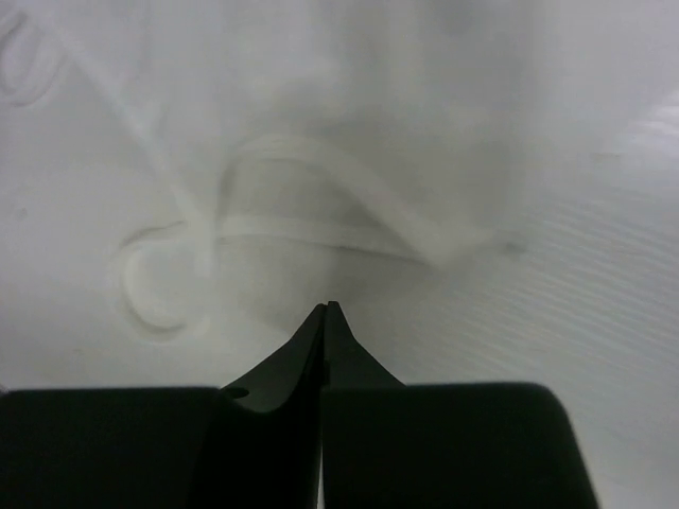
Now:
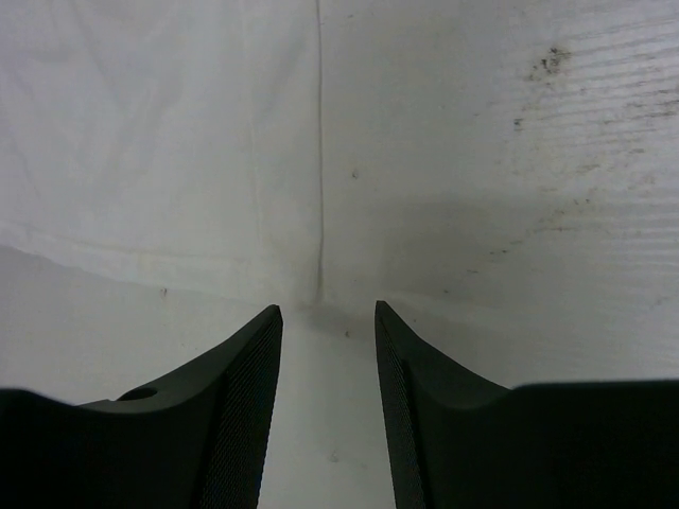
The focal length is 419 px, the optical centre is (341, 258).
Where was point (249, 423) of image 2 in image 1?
on the gripper
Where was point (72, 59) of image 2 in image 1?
out of view
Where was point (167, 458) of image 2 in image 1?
on the gripper
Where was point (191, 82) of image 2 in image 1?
out of view
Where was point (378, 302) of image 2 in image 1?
moved
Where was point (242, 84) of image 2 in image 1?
out of view
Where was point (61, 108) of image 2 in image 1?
out of view
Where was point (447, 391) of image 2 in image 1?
on the gripper
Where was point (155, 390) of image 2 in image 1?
on the gripper
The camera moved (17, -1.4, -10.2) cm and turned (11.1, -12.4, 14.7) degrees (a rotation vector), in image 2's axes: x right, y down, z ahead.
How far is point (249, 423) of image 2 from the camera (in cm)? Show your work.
In image 1: it moves with the camera, so can't triangulate
Estimated depth ≈ 9.6 cm
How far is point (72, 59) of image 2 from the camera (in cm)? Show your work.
In image 1: out of view, so can't triangulate
Estimated depth ≈ 22.0 cm
